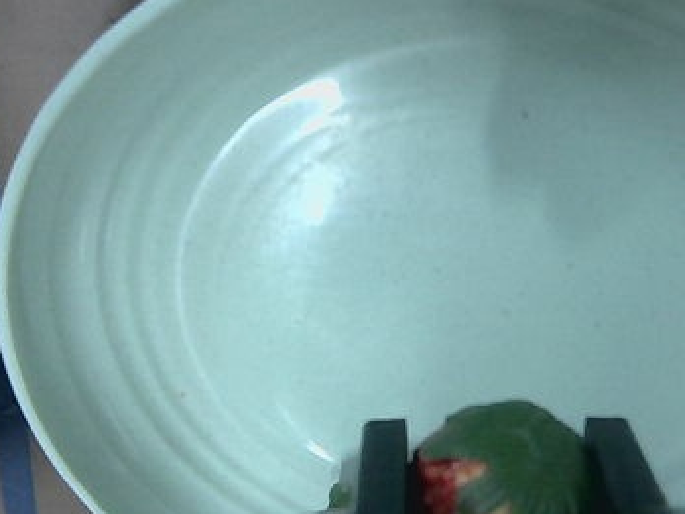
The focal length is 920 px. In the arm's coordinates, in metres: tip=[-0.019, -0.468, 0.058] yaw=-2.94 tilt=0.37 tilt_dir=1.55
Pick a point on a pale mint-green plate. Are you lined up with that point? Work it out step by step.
Pale mint-green plate: at (414, 164)
Going straight down, the gripper lands at: (499, 468)
Error right in the picture ≈ -0.019 m
Error up in the picture ≈ 0.035 m
Picture right, in the arm's axes = (cos(yaw), sin(yaw)) = (cos(-2.94), sin(-2.94)) = (-0.980, -0.200)
Picture up, in the arm's axes = (-sin(yaw), cos(yaw)) = (0.200, -0.980)
Move = error right · picture right + error up · picture up = -0.019 · (-0.980, -0.200) + 0.035 · (0.200, -0.980) = (0.026, -0.031) m
Goal = tip + move = (-0.019, -0.468) + (0.026, -0.031) = (0.007, -0.499) m
Distance to move = √(0.026² + (-0.031)²) = 0.040 m
Lined up (within 0.02 m)? 0.040 ≥ 0.02, so no
